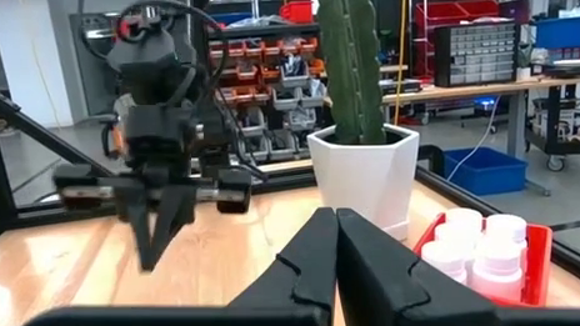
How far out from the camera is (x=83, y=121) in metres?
5.065

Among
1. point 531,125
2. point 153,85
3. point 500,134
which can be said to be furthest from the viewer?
point 500,134

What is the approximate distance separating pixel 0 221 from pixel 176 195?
47.3cm

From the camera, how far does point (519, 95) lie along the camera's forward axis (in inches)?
114.05

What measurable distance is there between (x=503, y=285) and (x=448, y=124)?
4.273 metres

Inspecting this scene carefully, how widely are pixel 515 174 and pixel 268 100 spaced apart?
5.651 ft

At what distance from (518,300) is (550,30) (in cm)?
301.1

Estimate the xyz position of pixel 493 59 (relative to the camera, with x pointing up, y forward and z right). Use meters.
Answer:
(0.665, 2.562, 1.301)

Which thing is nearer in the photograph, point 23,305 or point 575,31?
point 23,305

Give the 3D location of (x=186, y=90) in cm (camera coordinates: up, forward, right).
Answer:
(6.9, 38.5, -9.8)

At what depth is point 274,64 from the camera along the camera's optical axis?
2.421 m

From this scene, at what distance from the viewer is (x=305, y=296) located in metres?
0.061

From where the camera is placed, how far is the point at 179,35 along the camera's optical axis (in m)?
0.406

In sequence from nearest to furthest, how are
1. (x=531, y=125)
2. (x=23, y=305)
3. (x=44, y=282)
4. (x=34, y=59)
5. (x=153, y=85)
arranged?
(x=153, y=85)
(x=23, y=305)
(x=44, y=282)
(x=531, y=125)
(x=34, y=59)

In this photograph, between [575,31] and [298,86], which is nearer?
[298,86]

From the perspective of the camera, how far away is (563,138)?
9.926 ft

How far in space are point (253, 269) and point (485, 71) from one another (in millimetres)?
2557

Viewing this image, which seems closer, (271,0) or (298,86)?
(298,86)

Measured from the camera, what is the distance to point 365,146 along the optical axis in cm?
47.3

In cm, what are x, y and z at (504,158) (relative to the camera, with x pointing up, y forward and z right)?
(3.6, 283.8, 151.3)

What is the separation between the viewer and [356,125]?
0.506 metres

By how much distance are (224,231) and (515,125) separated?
117.49 inches

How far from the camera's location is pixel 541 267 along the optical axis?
0.355 metres
